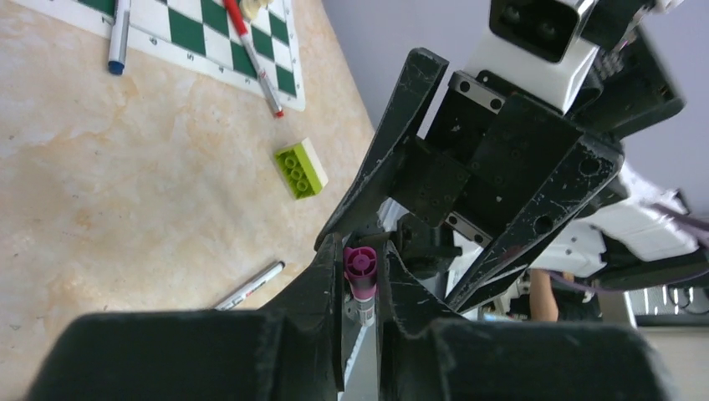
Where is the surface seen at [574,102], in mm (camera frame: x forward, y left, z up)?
(226, -135, 62)

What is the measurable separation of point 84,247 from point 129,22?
181 millimetres

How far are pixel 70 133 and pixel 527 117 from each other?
29.0 cm

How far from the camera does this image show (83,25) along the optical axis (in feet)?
0.866

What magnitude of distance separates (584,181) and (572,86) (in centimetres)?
5.1

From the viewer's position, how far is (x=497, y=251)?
17.4 centimetres

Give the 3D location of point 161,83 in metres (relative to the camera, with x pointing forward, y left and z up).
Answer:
(0.313, 0.174, 0.103)

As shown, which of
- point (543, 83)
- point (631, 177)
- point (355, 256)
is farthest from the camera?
point (631, 177)

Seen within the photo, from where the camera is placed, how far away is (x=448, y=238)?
1.522ft

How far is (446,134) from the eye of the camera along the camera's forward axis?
8.71 inches

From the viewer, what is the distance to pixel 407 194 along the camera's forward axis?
24.0 cm

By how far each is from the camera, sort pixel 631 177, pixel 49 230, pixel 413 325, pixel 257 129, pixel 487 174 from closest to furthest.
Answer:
pixel 413 325, pixel 487 174, pixel 49 230, pixel 631 177, pixel 257 129

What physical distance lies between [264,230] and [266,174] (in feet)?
0.213

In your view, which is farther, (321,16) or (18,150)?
(321,16)

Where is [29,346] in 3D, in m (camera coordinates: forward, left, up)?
(0.207, 0.191, -0.084)

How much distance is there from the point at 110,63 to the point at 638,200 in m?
0.471

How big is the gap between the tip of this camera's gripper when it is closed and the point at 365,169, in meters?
0.060

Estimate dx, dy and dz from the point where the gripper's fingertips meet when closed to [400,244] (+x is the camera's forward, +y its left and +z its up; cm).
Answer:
(32.8, -5.3, -3.8)

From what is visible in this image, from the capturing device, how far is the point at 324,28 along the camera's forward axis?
0.606m

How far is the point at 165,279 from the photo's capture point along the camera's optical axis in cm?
28.5

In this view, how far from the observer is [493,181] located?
0.204 m

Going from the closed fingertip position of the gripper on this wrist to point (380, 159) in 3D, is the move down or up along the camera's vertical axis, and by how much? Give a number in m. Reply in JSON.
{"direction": "up", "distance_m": 0.042}

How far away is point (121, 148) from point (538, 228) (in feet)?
0.954

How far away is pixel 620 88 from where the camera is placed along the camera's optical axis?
21.2cm

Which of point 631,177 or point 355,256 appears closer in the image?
point 355,256

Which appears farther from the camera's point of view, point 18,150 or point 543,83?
point 18,150

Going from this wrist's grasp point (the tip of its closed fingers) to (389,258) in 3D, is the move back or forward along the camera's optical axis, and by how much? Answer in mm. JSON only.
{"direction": "back", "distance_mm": 24}
